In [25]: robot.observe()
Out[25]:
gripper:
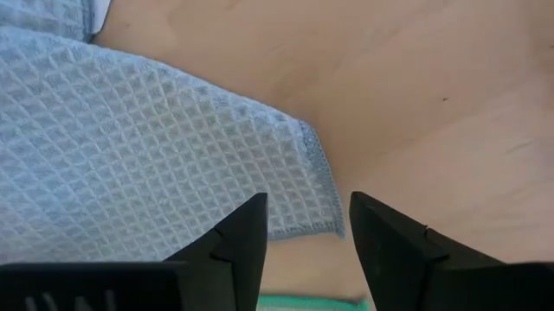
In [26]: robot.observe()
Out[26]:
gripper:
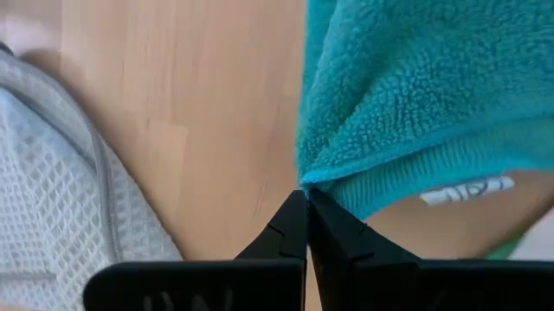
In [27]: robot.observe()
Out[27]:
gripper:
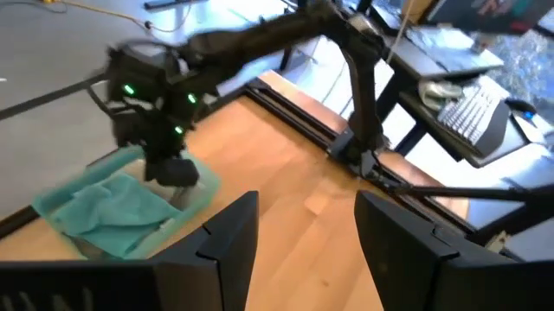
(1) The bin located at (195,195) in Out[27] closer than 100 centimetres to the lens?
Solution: Yes
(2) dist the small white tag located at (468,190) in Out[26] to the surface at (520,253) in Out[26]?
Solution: Roughly 3.1 centimetres.
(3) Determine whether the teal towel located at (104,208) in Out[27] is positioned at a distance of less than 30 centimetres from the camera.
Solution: No
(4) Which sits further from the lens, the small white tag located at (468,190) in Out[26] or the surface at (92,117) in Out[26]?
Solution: I think the surface at (92,117) in Out[26].
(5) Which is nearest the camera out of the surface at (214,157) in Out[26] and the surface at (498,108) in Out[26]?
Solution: That's the surface at (498,108) in Out[26].
